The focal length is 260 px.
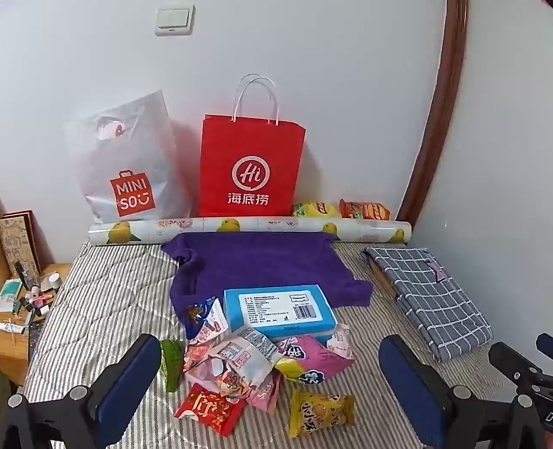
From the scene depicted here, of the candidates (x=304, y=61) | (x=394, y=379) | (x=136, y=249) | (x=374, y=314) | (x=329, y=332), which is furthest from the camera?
(x=304, y=61)

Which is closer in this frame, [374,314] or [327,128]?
[374,314]

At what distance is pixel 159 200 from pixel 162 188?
29 mm

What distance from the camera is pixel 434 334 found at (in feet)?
1.266

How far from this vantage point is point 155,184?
0.515 m

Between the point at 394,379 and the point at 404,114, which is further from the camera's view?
the point at 404,114

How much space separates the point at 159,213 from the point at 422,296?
60.3 cm

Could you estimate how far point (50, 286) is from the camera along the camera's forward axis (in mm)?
536

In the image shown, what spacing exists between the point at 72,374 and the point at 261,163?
54.2 centimetres

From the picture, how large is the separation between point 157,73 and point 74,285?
19.89 inches

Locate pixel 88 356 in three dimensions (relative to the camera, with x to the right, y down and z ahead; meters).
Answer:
(-0.277, 0.183, 0.275)

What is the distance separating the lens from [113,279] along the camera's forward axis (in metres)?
0.430

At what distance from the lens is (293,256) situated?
1.916 ft

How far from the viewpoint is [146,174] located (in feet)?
1.617

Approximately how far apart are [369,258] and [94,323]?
59.8cm

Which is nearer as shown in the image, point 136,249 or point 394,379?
point 394,379

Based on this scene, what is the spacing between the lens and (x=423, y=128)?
743 millimetres

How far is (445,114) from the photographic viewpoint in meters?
0.673

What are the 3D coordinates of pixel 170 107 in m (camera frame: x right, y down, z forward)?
(-0.253, -0.295, 0.561)

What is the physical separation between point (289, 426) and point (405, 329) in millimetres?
300

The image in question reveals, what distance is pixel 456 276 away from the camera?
0.662 m

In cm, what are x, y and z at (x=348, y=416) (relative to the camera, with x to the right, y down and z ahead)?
(9.4, 23.6, 25.5)

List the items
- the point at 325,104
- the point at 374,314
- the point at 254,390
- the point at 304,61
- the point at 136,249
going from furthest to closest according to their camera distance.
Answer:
the point at 325,104 > the point at 304,61 > the point at 136,249 > the point at 374,314 > the point at 254,390
